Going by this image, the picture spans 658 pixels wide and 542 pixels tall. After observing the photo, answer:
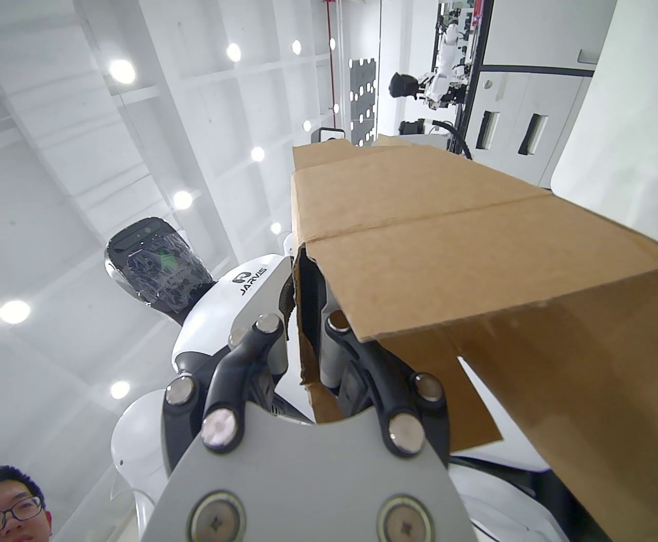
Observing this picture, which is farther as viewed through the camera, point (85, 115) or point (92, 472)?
point (92, 472)

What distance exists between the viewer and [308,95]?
6242mm

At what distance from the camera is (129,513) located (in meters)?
3.198

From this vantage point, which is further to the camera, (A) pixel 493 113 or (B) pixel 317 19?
(B) pixel 317 19

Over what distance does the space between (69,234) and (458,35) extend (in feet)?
12.530

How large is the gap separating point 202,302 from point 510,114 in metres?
0.981

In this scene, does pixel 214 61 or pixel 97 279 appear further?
pixel 214 61

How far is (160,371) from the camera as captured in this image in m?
3.742

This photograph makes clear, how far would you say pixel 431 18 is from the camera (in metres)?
5.607

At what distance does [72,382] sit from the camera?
8.876 feet

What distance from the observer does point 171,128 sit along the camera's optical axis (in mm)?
3330

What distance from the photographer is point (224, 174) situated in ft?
14.273

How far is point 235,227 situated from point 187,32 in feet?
9.930

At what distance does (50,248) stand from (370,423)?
357.5cm

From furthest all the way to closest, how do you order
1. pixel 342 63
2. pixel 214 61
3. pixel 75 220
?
1. pixel 342 63
2. pixel 214 61
3. pixel 75 220

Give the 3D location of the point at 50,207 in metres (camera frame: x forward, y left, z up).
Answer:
(2.278, 2.683, 0.529)

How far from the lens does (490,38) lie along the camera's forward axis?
2.001ft

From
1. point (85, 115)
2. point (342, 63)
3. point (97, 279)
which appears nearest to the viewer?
point (85, 115)

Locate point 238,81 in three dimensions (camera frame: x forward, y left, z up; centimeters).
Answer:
(421.1, 144.0, 313.1)

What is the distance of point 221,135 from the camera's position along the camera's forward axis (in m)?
4.140

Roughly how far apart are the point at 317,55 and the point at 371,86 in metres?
1.781

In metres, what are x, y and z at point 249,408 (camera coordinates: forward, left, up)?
(0.067, 0.020, -0.041)

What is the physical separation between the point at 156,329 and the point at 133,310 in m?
0.493
